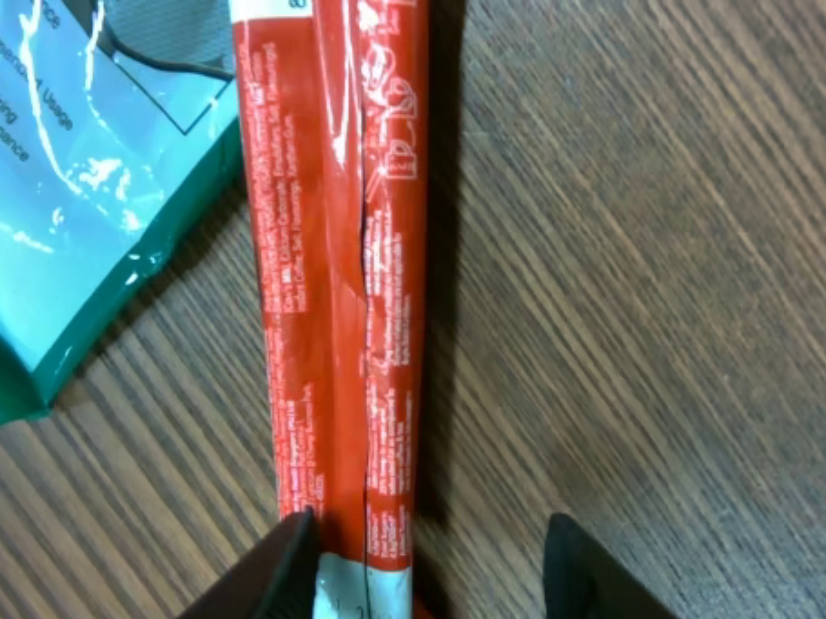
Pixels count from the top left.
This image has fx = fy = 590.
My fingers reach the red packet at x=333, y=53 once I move 1 cm left, 7 cm up and 2 cm forward.
